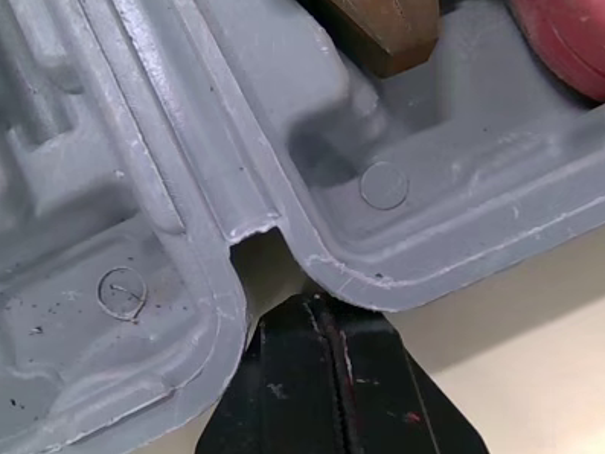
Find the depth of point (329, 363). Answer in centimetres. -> 7.3
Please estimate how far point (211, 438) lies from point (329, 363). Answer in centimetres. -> 1.8
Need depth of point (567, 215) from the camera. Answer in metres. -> 0.081
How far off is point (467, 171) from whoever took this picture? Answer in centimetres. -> 10.2
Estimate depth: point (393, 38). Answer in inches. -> 3.6
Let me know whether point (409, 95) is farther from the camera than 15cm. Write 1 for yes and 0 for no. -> 0
